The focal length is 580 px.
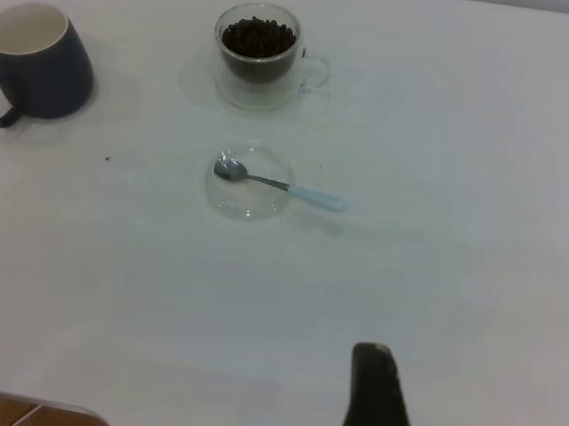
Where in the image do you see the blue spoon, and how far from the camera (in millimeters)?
(271, 183), 573 millimeters

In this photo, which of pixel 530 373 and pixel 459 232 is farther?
pixel 459 232

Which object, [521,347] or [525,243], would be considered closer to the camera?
[521,347]

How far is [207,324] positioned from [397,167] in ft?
0.812

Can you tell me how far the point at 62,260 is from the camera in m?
0.522

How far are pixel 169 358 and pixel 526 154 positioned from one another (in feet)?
1.327

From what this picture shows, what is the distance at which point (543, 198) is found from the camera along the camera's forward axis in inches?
22.52

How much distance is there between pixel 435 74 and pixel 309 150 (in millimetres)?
182

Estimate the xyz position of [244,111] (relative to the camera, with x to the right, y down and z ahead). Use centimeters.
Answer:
(-4.3, -10.9, 62.6)

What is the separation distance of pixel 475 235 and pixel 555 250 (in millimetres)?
71

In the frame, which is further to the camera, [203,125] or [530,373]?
[203,125]

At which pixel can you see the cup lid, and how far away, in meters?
[248, 195], 0.566 meters

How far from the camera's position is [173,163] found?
23.02 inches

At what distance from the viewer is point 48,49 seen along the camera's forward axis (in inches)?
21.37

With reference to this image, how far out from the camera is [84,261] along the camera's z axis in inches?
20.53

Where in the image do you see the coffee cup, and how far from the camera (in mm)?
(260, 51), 594 mm

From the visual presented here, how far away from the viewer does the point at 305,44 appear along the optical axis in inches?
27.01

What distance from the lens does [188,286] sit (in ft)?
1.675

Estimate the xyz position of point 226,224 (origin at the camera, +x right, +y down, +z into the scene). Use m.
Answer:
(-0.055, 0.011, 0.547)

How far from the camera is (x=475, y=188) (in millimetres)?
577
